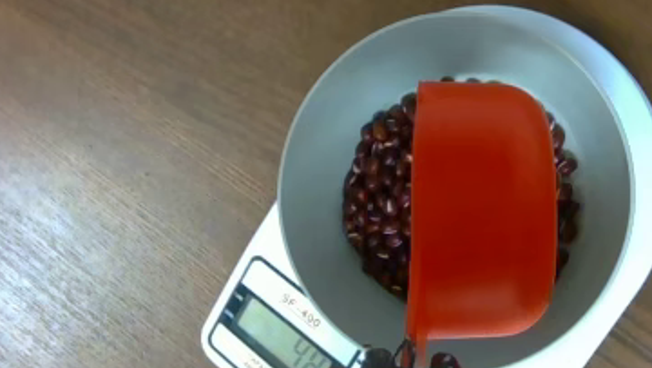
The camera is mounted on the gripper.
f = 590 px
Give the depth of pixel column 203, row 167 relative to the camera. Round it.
0.33 m
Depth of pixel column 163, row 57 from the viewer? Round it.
0.34 m
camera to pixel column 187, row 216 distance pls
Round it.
0.33 m
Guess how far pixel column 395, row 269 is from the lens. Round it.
0.23 m
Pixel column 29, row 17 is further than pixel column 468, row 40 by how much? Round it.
0.18 m
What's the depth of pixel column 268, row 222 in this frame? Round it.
0.28 m
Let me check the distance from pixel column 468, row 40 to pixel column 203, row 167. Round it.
0.17 m
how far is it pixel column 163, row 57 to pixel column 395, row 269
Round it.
0.19 m
